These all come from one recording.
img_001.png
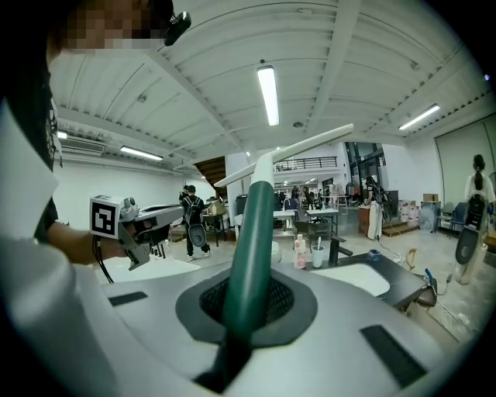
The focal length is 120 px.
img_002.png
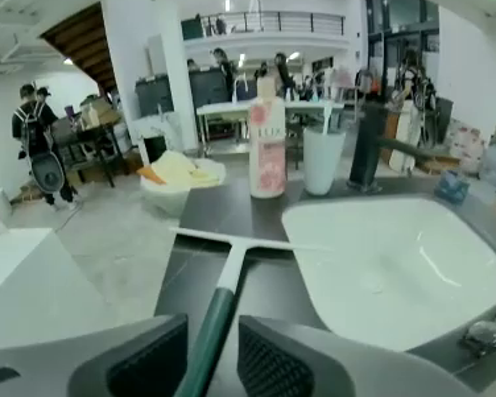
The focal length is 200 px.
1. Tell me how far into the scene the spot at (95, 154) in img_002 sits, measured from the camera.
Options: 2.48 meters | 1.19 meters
2.48 meters
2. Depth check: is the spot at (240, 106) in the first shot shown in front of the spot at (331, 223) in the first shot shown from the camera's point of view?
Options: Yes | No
Yes
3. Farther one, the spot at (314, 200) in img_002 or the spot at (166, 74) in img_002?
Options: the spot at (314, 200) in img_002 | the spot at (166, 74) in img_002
the spot at (166, 74) in img_002
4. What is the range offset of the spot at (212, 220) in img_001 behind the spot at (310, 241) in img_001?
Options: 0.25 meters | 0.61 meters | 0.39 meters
0.61 meters
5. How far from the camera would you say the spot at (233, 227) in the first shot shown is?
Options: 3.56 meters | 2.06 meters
3.56 meters
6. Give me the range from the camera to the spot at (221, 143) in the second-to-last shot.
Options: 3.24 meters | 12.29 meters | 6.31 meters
3.24 meters
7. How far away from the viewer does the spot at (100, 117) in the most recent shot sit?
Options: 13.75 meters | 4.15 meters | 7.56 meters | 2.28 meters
2.28 meters
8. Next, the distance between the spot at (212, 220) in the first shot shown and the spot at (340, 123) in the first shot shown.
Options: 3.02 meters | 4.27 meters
4.27 meters
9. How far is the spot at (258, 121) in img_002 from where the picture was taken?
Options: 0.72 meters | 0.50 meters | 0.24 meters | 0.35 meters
0.35 meters
